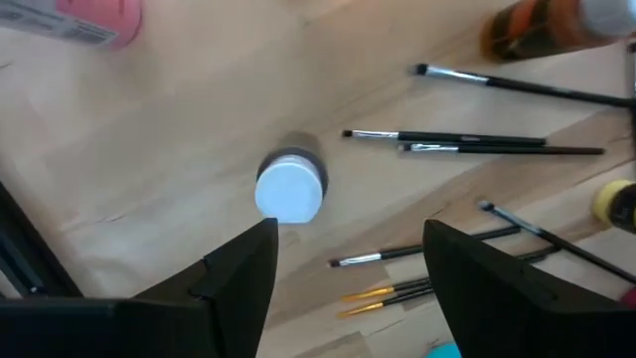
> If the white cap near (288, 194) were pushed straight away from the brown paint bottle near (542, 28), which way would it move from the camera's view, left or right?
left
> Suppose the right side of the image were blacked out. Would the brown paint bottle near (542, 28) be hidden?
yes
